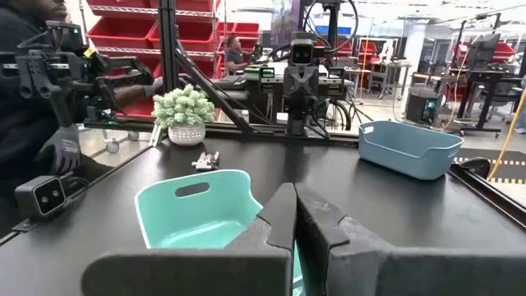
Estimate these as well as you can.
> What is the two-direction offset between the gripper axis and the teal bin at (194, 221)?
10.9 cm left, then 16.5 cm down
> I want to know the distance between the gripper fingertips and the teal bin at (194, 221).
roughly 29.0 cm
